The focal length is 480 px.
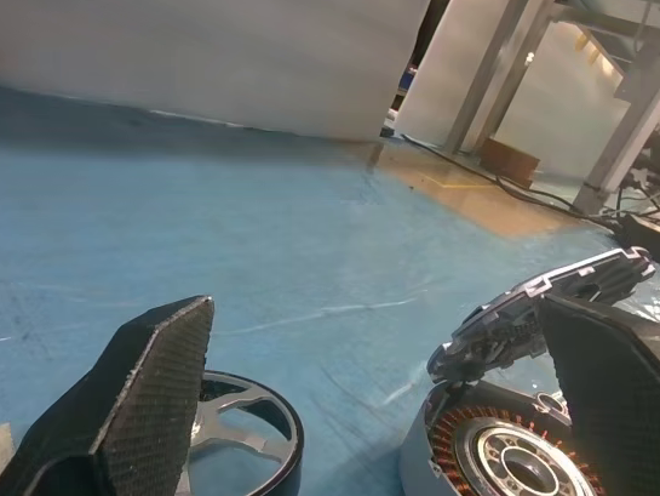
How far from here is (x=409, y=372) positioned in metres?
0.267

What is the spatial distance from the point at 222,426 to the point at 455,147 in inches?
42.28

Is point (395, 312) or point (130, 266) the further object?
point (395, 312)

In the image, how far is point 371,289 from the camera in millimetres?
353

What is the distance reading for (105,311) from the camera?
0.776 feet

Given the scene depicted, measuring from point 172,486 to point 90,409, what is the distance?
27 mm

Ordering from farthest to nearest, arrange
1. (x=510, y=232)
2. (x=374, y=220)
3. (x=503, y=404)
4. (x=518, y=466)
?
(x=510, y=232) → (x=374, y=220) → (x=503, y=404) → (x=518, y=466)

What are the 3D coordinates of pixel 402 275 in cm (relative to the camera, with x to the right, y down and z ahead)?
(6.1, 2.4, 39.4)

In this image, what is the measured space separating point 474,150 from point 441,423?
106.3cm

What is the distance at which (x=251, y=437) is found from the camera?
0.157 meters

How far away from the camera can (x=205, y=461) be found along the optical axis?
16.9 centimetres

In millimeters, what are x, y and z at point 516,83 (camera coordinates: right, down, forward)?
(429, -378, 1104)

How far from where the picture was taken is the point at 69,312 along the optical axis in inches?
8.95

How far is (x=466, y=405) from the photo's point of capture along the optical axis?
0.200 m

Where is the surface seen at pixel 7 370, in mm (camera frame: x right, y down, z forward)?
(-128, 49, 183)

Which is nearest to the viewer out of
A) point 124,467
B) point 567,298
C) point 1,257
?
point 124,467

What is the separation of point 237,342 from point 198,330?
0.155 metres

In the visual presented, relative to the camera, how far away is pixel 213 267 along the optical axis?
311mm

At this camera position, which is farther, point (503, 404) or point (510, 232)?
point (510, 232)

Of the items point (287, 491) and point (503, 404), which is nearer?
point (287, 491)

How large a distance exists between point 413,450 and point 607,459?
0.362 ft

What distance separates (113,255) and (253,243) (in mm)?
108

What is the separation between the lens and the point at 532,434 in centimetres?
19.3
